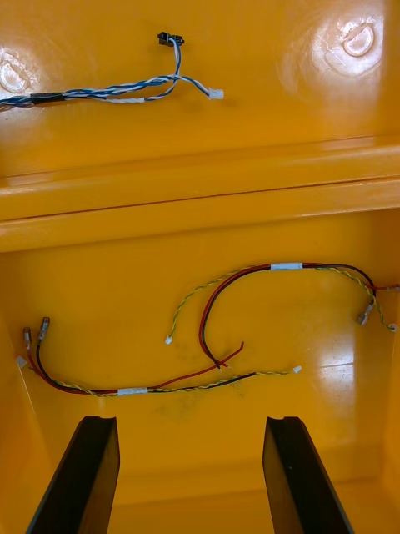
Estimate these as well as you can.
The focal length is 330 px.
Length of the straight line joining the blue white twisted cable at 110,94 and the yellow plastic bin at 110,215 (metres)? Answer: 0.084 m
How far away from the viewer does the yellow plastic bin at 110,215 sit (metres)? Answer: 0.159 m
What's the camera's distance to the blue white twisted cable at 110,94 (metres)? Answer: 0.192 m
